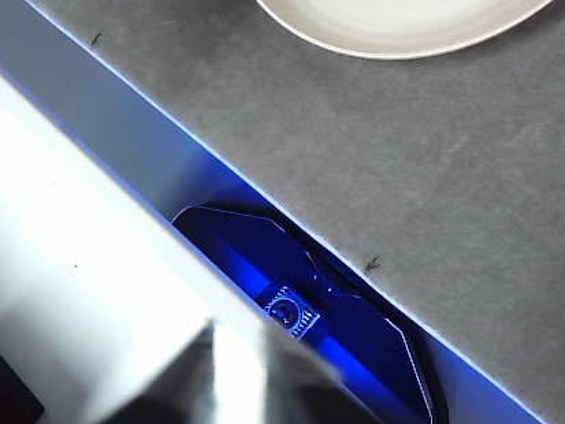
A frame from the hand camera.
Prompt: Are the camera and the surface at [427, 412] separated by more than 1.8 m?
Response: no

